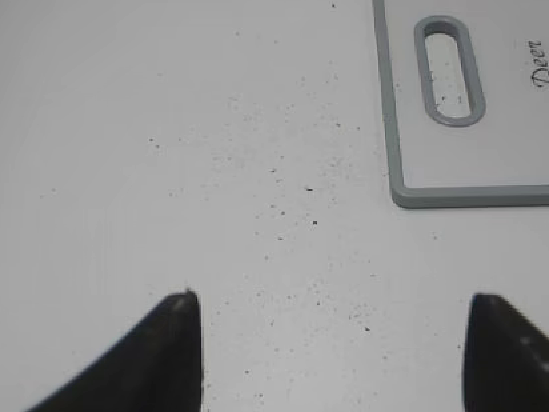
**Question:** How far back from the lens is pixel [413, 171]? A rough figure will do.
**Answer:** 0.41 m

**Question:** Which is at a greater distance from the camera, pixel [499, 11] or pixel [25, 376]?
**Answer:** Pixel [499, 11]

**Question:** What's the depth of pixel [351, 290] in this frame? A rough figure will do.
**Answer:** 0.37 m

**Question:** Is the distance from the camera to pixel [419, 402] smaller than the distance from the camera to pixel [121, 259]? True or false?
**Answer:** True

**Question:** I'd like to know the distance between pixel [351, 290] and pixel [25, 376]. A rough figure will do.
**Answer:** 0.18 m

